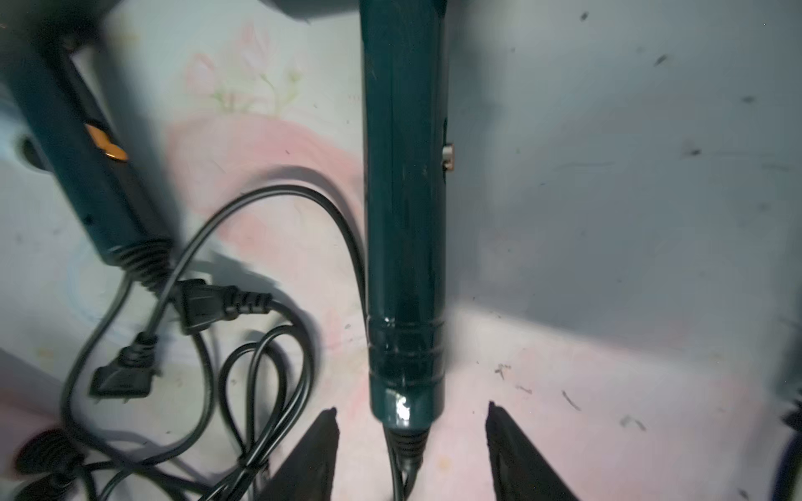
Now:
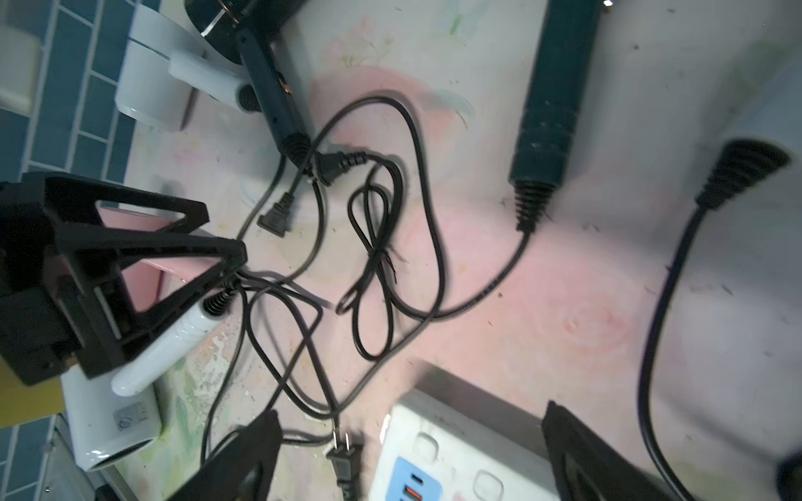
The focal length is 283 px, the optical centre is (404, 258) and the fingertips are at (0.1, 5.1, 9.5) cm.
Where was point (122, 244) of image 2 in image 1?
out of view
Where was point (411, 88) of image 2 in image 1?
[338, 166]
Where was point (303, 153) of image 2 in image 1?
[162, 268]
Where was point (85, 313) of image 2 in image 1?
out of view
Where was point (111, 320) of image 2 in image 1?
out of view
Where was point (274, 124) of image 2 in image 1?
[91, 226]
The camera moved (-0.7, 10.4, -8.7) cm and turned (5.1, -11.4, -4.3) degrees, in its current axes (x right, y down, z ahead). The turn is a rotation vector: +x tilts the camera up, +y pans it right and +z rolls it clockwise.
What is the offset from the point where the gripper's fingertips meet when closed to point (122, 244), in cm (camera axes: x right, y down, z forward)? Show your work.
Same point in image 1: out of view, so can't triangulate
Estimated depth: about 12.9 cm
Right of the camera = (x - centre x) * depth / focal length = (122 - 404) * 12.9 / 283 = -12.9 cm
Down from the camera = (y - centre y) * depth / focal length = (244 - 258) * 12.9 / 283 = -0.6 cm
From the fingertips = (right, down, depth) - fingertips = (-12.9, -0.6, 12.9) - (0.1, 5.1, 9.5) = (-13.0, -5.7, 3.4) cm
Between the fingers? no
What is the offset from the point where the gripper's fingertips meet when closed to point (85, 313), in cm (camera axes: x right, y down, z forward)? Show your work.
Same point in image 1: out of view, so can't triangulate
Estimated depth: about 12.2 cm
Right of the camera: about -13.8 cm
Down from the camera: about 2.2 cm
From the fingertips = (right, down, depth) - fingertips = (-13.8, 2.2, 12.2) - (0.1, 5.1, 9.5) = (-13.9, -2.9, 2.7) cm
Between the fingers? no
